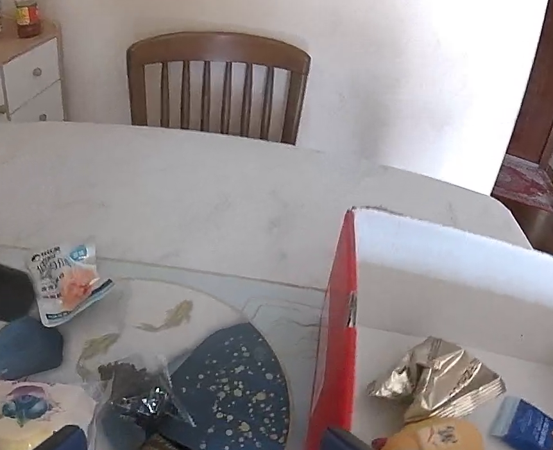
From the camera's viewpoint, is point 478,185 closer in than point 51,304? Reply YES or NO.
NO
How much deeper does point 142,244 sit in the image than point 33,427? Give it in metres.
0.221 metres
What is the distance between the camera and point 106,36? Give it in metres.
1.191 metres
